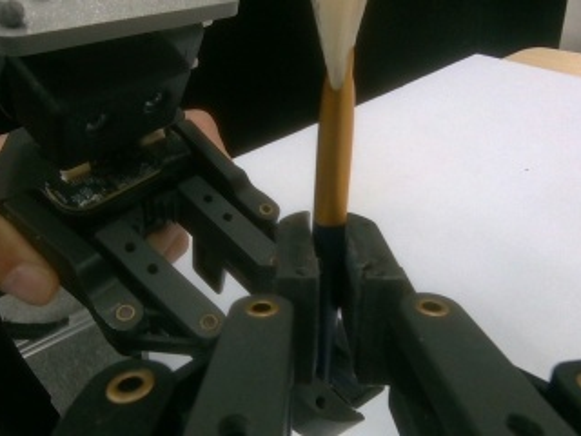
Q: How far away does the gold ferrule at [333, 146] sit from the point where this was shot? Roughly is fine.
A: Around 9 cm.
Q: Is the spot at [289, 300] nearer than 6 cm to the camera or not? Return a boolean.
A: False
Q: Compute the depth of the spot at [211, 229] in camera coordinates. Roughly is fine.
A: Around 14 cm.
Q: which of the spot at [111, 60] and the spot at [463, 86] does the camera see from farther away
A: The spot at [463, 86].
